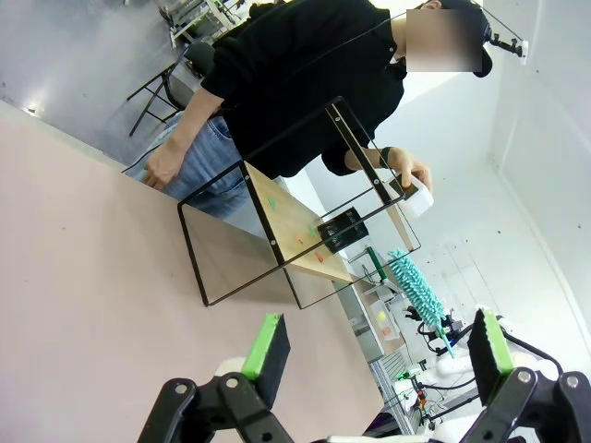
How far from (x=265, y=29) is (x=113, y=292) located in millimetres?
601

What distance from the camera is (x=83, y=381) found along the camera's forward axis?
299mm

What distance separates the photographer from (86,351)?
332 mm

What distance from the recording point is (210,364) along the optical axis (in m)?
0.580

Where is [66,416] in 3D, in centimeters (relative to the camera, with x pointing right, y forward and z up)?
(-23.8, 24.8, -19.8)

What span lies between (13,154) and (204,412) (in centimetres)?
47.5

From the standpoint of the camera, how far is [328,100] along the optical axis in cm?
74.9

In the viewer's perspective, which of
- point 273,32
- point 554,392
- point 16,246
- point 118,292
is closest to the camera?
point 554,392

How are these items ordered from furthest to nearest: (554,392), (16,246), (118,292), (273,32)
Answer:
(273,32) > (118,292) > (16,246) > (554,392)

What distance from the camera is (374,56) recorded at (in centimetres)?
70.3

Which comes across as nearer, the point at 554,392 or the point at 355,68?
the point at 554,392

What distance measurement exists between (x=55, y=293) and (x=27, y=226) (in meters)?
0.094

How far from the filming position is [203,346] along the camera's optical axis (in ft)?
1.942

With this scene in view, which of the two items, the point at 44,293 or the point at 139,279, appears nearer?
the point at 44,293

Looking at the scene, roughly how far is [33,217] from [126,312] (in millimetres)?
195

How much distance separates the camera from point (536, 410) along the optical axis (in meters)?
0.075

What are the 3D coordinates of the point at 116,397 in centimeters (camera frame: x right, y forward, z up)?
(-22.0, 33.3, -21.1)

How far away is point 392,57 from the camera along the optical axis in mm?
726

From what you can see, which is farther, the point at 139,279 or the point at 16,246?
the point at 139,279

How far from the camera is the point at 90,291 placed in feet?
1.294

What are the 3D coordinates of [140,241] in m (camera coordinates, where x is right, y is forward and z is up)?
(-0.292, 0.588, -0.028)

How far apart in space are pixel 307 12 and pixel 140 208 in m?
0.557

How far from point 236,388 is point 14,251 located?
37.1cm
